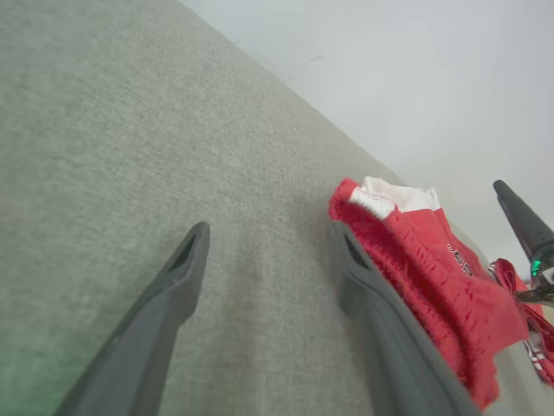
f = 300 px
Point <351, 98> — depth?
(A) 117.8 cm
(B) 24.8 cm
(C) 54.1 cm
C
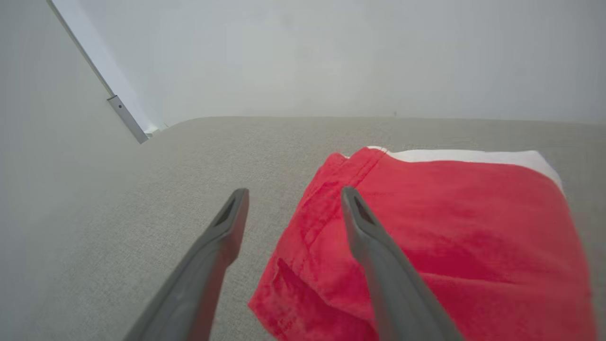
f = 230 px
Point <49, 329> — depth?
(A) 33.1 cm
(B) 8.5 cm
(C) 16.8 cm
C
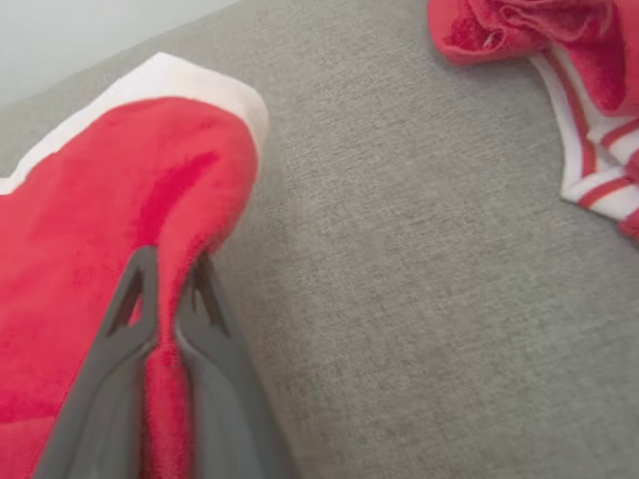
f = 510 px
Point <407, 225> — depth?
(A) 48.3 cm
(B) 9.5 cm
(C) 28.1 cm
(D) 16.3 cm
D
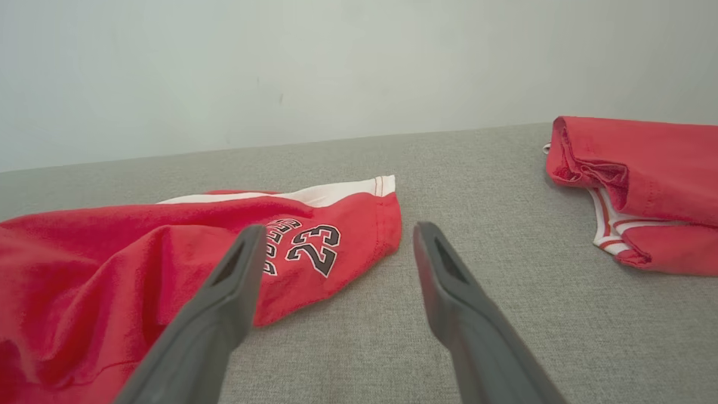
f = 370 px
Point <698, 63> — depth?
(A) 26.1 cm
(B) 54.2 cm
B
